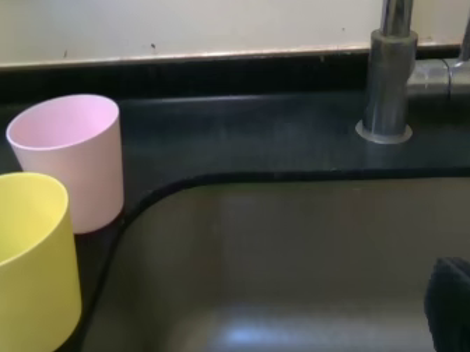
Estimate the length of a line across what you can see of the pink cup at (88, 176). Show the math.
Physical size ≈ 10.1 cm
Edge pixels: (51, 100), (111, 221)
Size in pixels = √((111 - 51)² + (221 - 100)²) = 135 px
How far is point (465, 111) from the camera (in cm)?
44.5
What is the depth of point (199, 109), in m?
0.49
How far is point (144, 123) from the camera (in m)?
0.47
